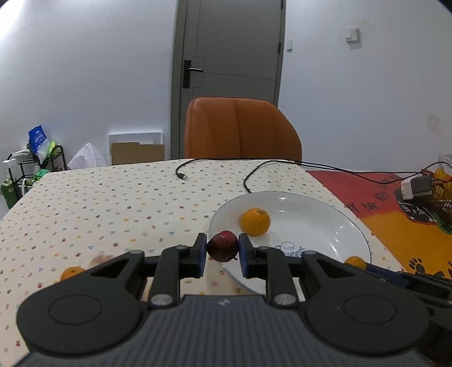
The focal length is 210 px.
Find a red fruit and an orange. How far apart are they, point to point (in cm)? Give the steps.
Red fruit: at (223, 245), depth ≈ 13.6 cm
Orange: at (254, 221), depth ≈ 27.1 cm
Gap in the image plane ≈ 4.1 cm
Depth gap = 27.1 - 13.6 = 13.5 cm
Distance = √(gap in the image plane² + depth gap²) = √(4.1² + 13.5²) = 14.1 cm
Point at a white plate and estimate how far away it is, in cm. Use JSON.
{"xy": [303, 222], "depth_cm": 30.5}
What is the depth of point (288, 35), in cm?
133.4
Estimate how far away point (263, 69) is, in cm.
152.3
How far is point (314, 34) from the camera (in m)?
1.028
